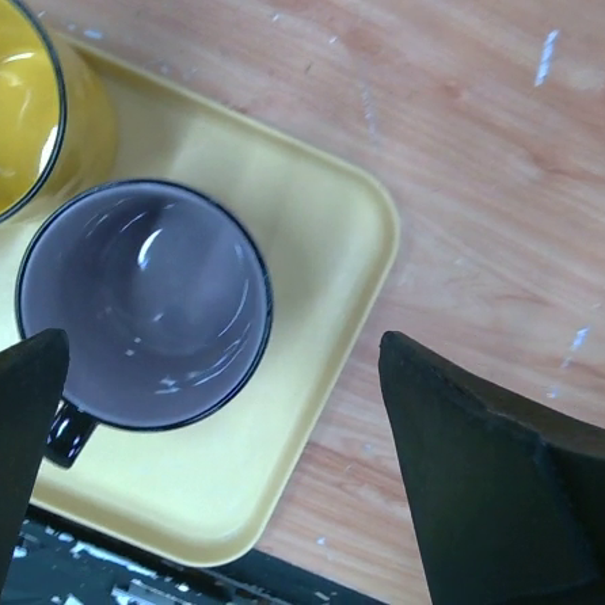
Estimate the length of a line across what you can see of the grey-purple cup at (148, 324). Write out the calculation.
Physical size ~ 8.8 cm
Opposite edges: (117, 181), (171, 428)
Size in the image = sqrt((171 - 117)**2 + (428 - 181)**2) = 253 px
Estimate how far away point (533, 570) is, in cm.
7.3
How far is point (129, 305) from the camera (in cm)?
26.4
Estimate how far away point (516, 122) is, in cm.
25.8
